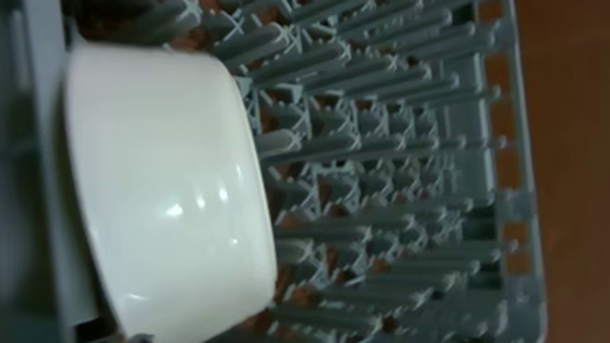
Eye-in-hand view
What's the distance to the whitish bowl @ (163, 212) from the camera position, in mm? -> 135mm.
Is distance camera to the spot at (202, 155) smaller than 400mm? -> Yes.
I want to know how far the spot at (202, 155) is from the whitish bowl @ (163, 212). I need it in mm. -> 22mm.
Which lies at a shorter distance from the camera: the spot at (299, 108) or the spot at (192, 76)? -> The spot at (192, 76).
